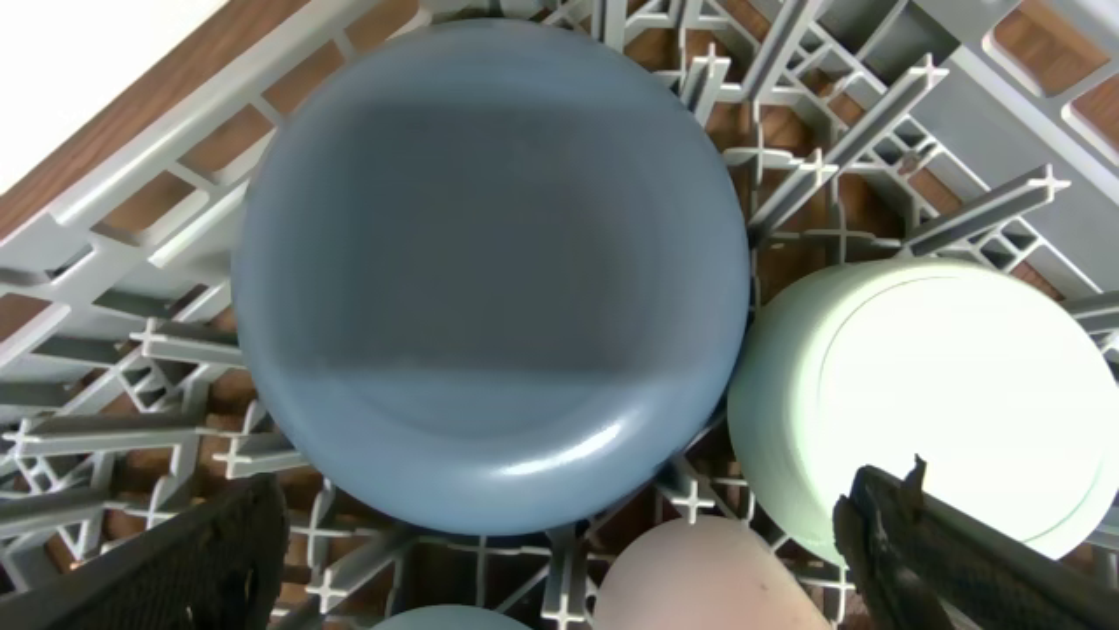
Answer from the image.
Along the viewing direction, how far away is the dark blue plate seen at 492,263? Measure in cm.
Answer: It's 18.0 cm away.
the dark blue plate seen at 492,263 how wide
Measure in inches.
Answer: Best guess: 6.8 in.
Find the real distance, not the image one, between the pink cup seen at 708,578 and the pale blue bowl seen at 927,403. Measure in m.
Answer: Roughly 0.087 m.
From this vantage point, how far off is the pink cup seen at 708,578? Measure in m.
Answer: About 0.180 m.
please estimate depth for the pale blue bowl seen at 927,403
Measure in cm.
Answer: The camera is 17.3 cm from the pale blue bowl seen at 927,403.
